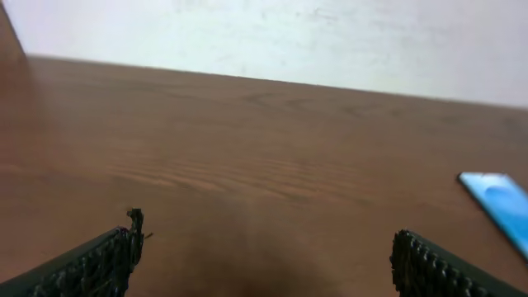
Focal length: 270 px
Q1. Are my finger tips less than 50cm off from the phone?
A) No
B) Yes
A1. B)

